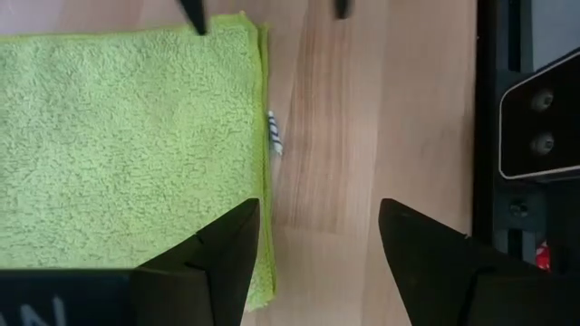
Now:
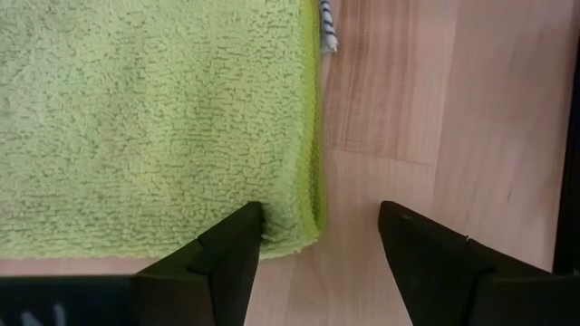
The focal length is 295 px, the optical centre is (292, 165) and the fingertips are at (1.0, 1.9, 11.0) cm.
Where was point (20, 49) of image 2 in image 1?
[30, 158]
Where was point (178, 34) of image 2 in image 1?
[157, 147]
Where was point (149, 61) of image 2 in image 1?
[134, 167]
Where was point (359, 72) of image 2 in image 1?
[304, 164]
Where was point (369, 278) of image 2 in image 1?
out of view
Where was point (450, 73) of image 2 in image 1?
[375, 163]
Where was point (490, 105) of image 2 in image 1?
[407, 186]
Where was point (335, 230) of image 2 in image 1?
[285, 295]
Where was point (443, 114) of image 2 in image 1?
[371, 196]
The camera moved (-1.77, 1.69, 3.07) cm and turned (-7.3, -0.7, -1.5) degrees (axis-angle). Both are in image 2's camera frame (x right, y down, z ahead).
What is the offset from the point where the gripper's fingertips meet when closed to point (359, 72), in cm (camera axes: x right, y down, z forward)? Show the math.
Match in image 1: (304, 164)
Lens distortion: small
Without the rotation = (304, 164) rotated by (7.3, 0.7, 1.5) degrees = (308, 127)
Shift in y = 127 - 72 = 55 px
Pixels from centre = 127 - 165 = -38 px
Depth = (focal length × move down - pixels from centre × move ahead) / shift = (295 × 1.69 - (-38) × 3.07) / 55 = (498.55 - (-116.66)) / 55 = 615.21 / 55 = 11.2 cm
Right of the camera = (x - centre x) × depth / focal length = (359 - 292) × 11.2 / 295 = 2.5 cm
Down from the camera = (y - centre y) × depth / focal length = (72 - 165) × 11.2 / 295 = -3.5 cm
Offset = (right, down, depth) - fingertips = (2.5, -3.5, 11.2) - (1.0, 1.9, 11.0) = (1.5, -5.4, 0.2) cm
Between the fingers? no
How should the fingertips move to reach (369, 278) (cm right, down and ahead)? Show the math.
Match in image 1: out of view, so can't triangulate
Estimated depth ≈ 10.6 cm
Right of the camera = (x - centre x) × depth / focal length = (369 - 292) × 10.6 / 295 = 2.8 cm
Down from the camera = (y - centre y) × depth / focal length = (278 - 165) × 10.6 / 295 = 4.1 cm
Offset = (right, down, depth) - fingertips = (2.8, 4.1, 10.6) - (1.0, 1.9, 11.0) = (1.8, 2.2, -0.4) cm
Between the fingers? no
